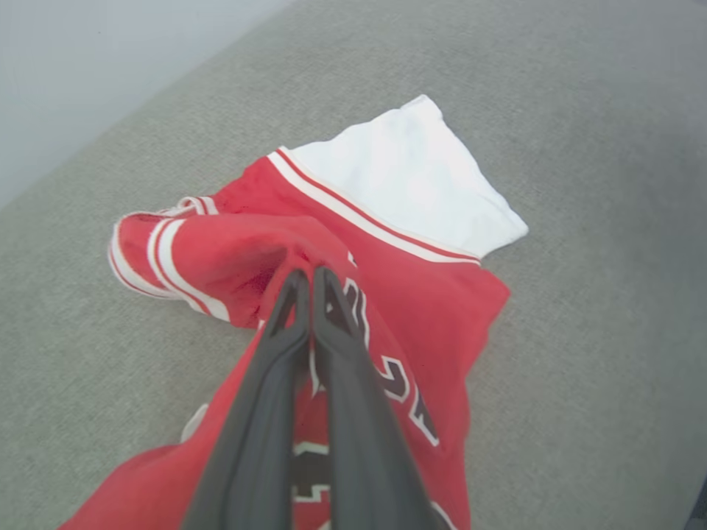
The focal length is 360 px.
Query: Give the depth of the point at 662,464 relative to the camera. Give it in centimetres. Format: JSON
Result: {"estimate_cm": 19.7}
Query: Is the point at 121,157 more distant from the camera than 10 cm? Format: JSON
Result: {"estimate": true}
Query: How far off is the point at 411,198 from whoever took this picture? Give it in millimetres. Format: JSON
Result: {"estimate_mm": 251}
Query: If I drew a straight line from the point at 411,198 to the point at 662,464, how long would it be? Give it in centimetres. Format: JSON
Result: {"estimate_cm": 20.4}
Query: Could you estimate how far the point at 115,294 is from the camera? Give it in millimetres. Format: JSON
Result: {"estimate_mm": 233}
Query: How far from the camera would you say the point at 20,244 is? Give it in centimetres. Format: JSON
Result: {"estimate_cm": 26.4}
